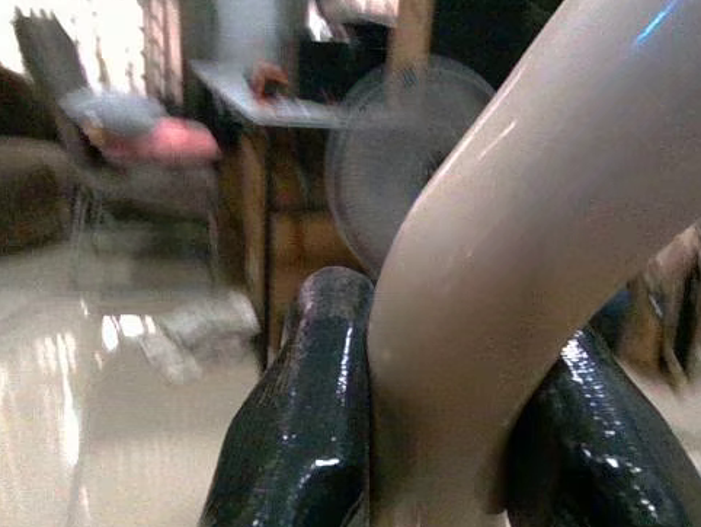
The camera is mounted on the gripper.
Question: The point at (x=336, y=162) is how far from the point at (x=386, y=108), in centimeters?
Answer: 13.3 cm

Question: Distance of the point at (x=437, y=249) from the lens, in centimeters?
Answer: 6.2 cm

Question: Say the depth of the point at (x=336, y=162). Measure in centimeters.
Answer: 101.7 cm

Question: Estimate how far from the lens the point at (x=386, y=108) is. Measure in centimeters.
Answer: 103.7 cm

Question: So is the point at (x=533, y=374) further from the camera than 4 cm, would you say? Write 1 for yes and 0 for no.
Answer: 1

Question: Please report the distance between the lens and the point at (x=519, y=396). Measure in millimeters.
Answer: 64 mm

